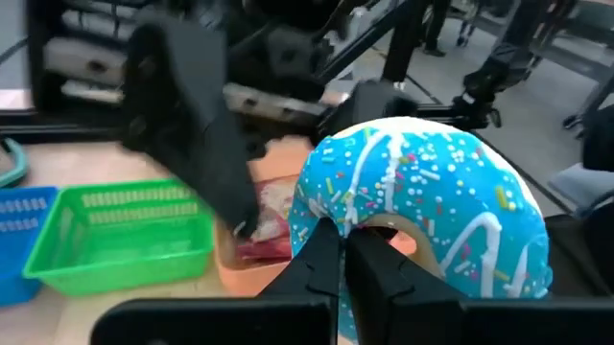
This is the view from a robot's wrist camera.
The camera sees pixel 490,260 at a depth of 0.088 m.
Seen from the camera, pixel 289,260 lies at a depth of 0.345 m.
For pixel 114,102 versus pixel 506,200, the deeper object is pixel 114,102.
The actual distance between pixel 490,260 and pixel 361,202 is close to 0.040 m.
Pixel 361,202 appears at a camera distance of 0.093 m.
